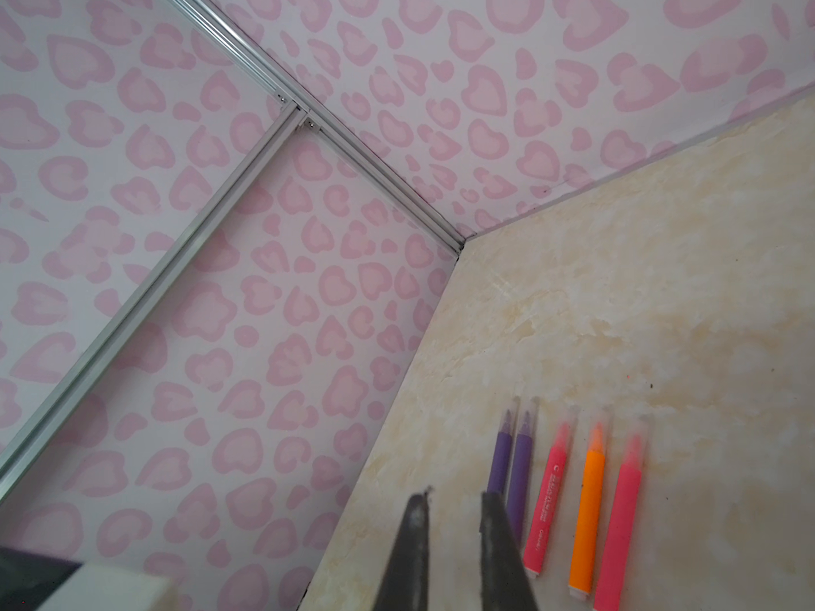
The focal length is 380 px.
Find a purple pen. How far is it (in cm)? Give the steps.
Position in the image: (504, 441)
Edge pixels: (495, 492), (512, 399)
Size in pixels = sqrt((512 - 495)^2 + (492 - 399)^2) = 95 px
Real size: about 9.7 cm
Depth = focal length * real size / size in pixels = 380 * 9.7 / 95 = 38.8 cm
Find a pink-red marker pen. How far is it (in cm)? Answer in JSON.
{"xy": [561, 446], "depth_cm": 35.6}
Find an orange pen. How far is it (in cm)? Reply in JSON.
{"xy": [580, 577], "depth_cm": 27.9}
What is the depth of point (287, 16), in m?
0.59
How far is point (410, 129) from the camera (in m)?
0.68
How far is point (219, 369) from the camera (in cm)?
61.1
